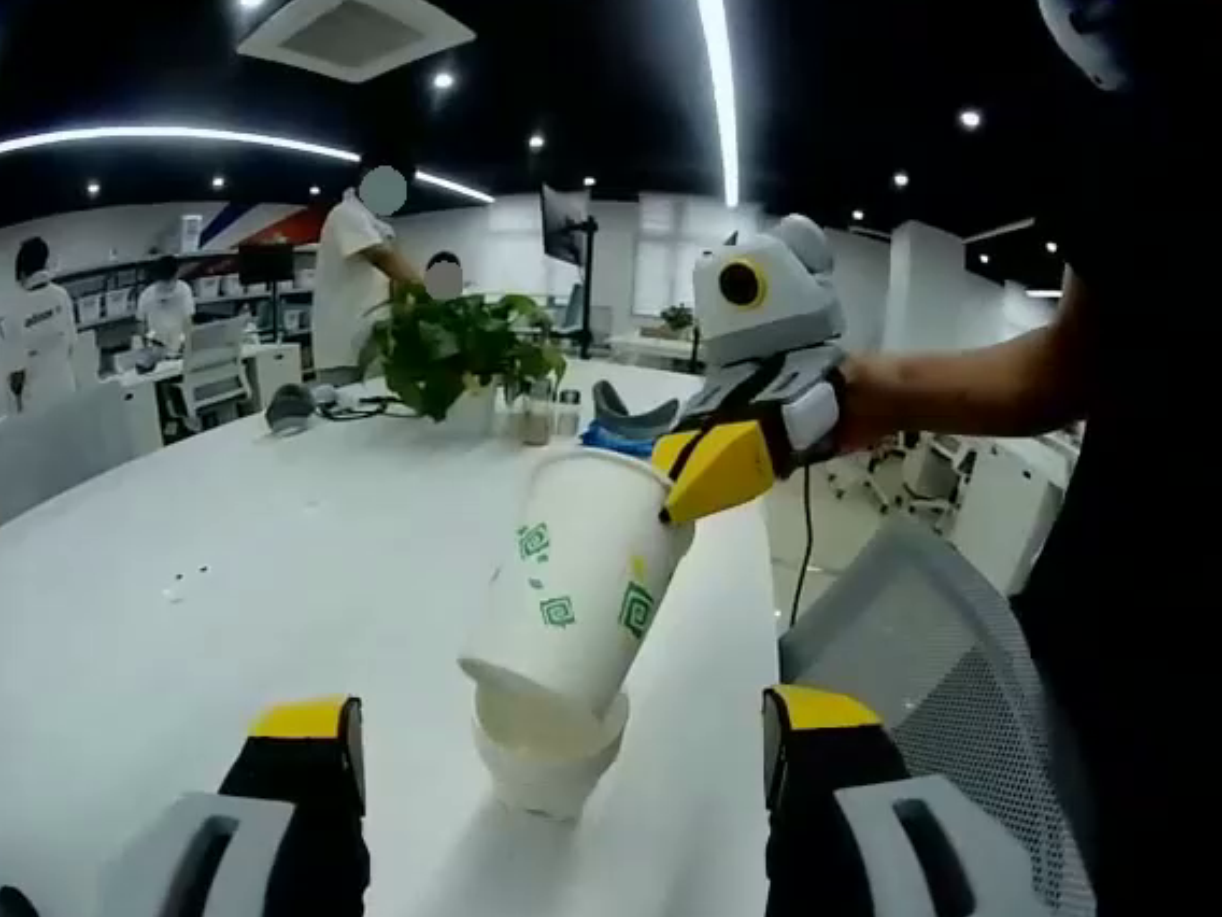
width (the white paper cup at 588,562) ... 5.5 centimeters
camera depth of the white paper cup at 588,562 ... 14.2 centimeters
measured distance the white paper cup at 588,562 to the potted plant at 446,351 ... 65.9 centimeters
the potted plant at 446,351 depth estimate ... 72.1 centimeters
